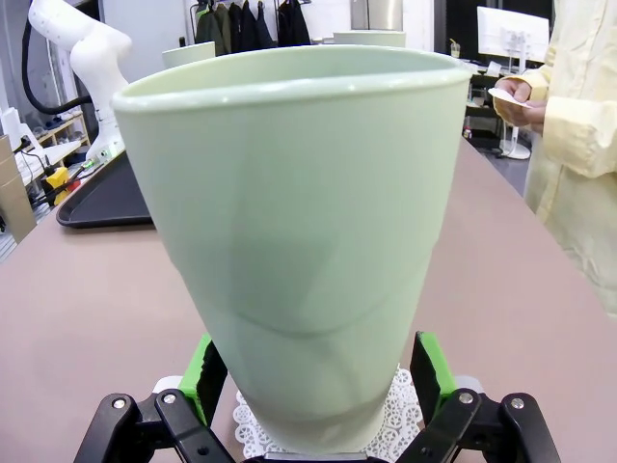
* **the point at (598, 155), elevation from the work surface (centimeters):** 5.2
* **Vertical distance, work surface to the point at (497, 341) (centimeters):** 0.0
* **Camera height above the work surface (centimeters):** 16.6
